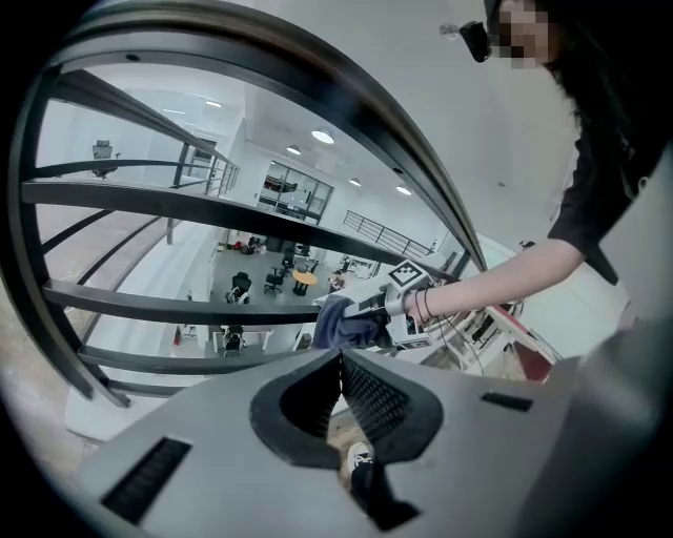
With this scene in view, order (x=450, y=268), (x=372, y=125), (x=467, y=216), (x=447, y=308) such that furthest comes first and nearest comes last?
(x=450, y=268) → (x=467, y=216) → (x=447, y=308) → (x=372, y=125)

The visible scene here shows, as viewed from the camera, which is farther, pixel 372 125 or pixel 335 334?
pixel 335 334

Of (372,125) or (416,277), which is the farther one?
(416,277)

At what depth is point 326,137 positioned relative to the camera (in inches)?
119.28

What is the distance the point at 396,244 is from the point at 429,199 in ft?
23.110

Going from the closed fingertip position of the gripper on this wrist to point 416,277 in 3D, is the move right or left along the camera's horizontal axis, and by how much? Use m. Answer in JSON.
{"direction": "right", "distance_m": 0.143}

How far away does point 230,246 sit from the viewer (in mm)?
7011

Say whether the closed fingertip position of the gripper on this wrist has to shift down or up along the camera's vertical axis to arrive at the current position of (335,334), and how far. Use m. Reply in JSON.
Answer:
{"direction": "down", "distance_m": 0.092}

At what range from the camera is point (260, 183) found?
21.459 feet

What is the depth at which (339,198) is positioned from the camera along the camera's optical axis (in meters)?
8.657

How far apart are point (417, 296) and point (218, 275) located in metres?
6.778

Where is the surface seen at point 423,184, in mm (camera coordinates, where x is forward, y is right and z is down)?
(314, 191, -196)

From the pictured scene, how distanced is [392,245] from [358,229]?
2.370m

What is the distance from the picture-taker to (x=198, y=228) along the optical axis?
1.521m

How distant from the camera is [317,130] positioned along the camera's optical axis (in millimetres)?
2855

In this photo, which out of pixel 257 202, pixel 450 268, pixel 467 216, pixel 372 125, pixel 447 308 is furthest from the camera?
pixel 257 202

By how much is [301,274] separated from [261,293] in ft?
5.693

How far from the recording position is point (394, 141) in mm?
218

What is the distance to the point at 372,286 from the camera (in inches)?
126.12

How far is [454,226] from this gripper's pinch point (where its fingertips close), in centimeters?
59.6

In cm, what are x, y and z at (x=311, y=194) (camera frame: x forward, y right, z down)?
(814.4, -152.9, -410.0)

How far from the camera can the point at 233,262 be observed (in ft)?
20.743

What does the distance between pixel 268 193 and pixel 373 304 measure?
866.6cm

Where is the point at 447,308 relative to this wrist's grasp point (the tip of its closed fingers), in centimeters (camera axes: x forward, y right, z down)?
(14.9, 19.2, 1.9)

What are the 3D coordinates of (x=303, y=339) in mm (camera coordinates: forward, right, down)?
(2998, -731, 1417)

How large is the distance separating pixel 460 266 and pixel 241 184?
27.260 feet

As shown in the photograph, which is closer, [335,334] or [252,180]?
[335,334]
